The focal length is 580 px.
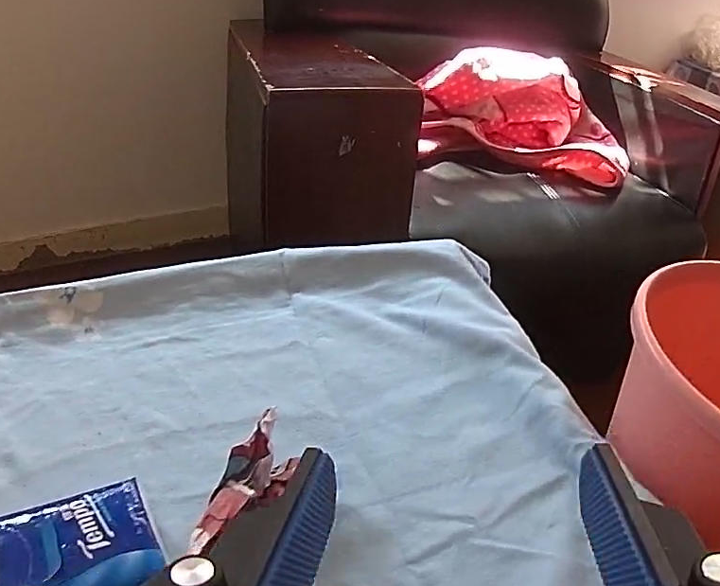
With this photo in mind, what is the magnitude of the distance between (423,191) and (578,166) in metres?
0.310

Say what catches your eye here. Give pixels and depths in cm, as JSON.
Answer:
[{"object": "light blue cloth", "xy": [182, 353], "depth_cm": 33.5}, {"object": "crumpled red-and-white wrapper", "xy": [243, 476], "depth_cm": 23.0}, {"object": "blue tissue packet", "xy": [84, 541], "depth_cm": 19.6}]

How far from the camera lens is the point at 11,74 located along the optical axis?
1053 mm

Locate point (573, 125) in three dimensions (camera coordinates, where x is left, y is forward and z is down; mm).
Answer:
(-424, 1095, -346)

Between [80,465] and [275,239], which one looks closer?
[80,465]

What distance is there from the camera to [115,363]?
32.4 cm

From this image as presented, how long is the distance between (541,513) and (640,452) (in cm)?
10.5

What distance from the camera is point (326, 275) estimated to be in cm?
39.8

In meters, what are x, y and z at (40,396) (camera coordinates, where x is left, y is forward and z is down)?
(0.186, 0.295, 0.056)

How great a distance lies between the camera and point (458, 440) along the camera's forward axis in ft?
0.946

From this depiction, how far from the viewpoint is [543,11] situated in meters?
1.155

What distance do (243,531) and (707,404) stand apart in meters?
0.248

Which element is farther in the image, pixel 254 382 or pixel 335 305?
pixel 335 305

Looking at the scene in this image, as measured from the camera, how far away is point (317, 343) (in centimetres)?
34.9

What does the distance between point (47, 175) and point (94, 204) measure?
141 millimetres

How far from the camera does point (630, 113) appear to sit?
1.027 m

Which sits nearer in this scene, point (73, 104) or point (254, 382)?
point (254, 382)

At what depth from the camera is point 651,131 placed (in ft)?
3.197
